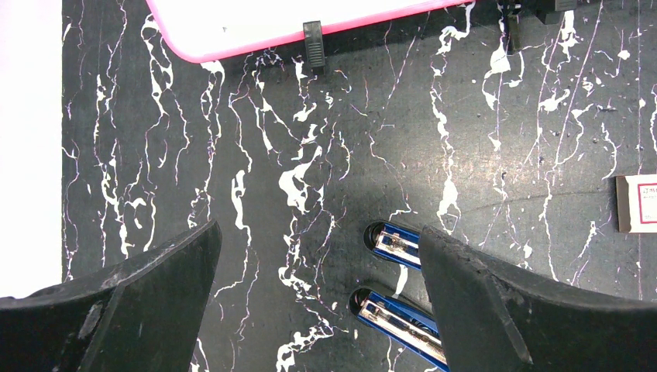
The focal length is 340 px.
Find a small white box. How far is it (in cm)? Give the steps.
Position in the image: (635, 186)
Edge pixels: (636, 175), (636, 232)
Size in the image = 232 - 175 = 57 px
Actual size ≈ 3.8 cm
Distance = focal length * actual size / size in the image = 340 * 3.8 / 57 = 22.7 cm
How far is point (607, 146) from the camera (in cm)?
23.5
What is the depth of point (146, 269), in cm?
9.1
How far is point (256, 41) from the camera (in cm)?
25.0
